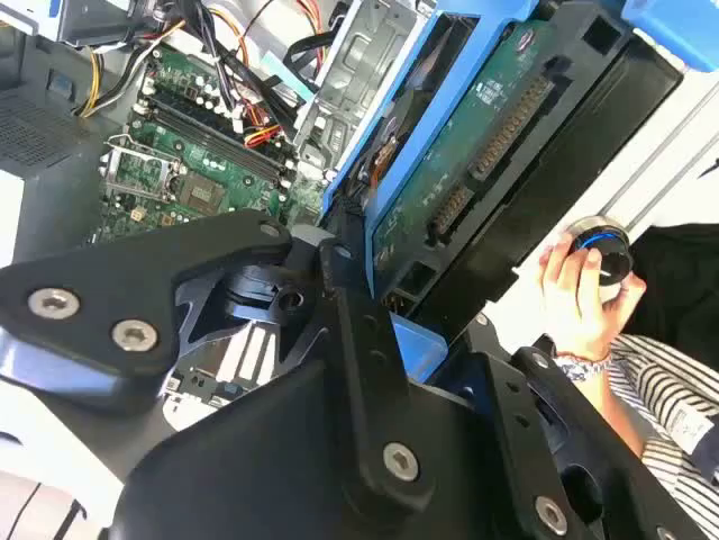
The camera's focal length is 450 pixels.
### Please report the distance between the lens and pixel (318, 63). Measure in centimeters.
It's roughly 34.6 centimeters from the lens.

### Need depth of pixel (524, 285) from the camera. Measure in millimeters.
Around 537 millimeters.

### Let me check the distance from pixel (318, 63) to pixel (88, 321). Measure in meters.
It's about 0.328 meters.

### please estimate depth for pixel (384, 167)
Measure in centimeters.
The camera is 16.1 centimeters from pixel (384, 167).

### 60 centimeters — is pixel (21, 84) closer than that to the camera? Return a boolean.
True

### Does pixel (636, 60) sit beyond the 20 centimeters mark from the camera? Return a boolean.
False

